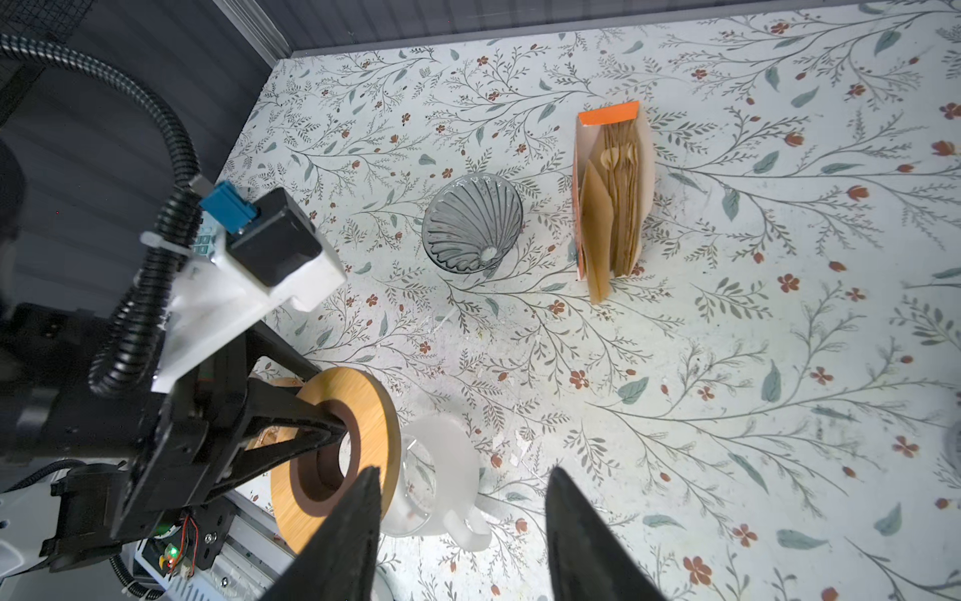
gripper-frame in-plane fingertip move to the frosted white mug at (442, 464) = left 0.02 metres, then down 0.17 metres
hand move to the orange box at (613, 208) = right 0.14 metres, then up 0.01 metres, then forward 0.25 metres
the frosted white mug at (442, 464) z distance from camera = 0.30 metres
